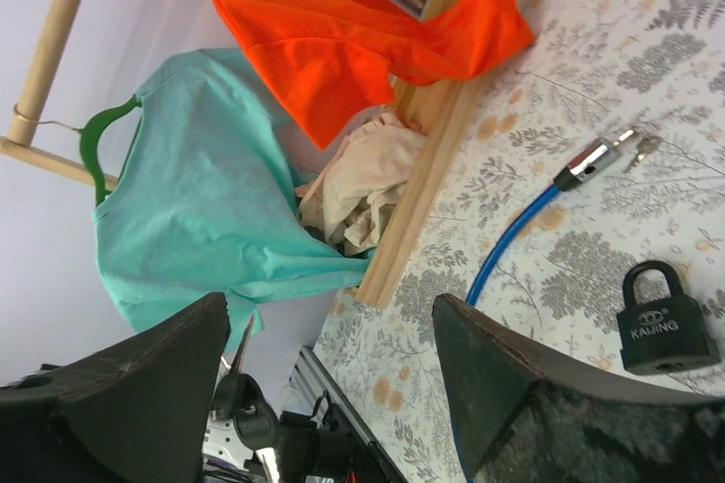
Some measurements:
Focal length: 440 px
**Question:** Current distance from fingertips to the black padlock? Round it.
**Answer:** about 29 centimeters

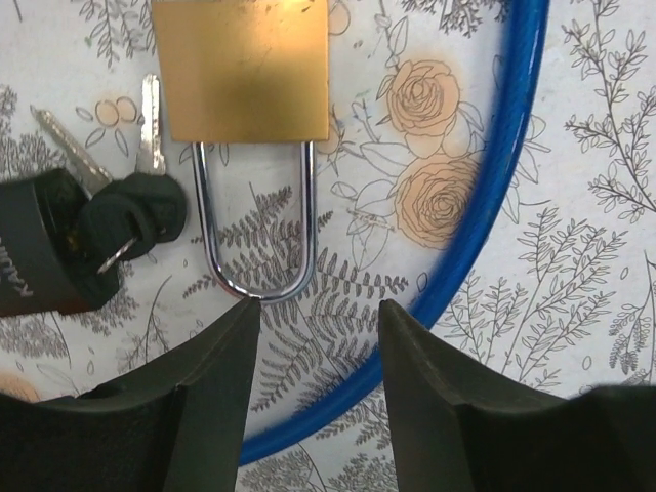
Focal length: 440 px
**Question:** Current distance from fingertips to the black padlock? Round it.
**Answer:** about 11 centimeters

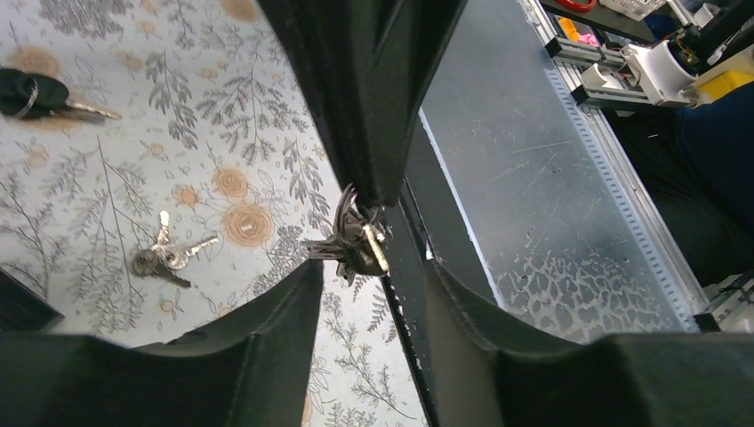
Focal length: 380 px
**Question:** Current distance from fingertips to the key at pixel (148, 266)? Round it.
**Answer:** about 21 centimeters

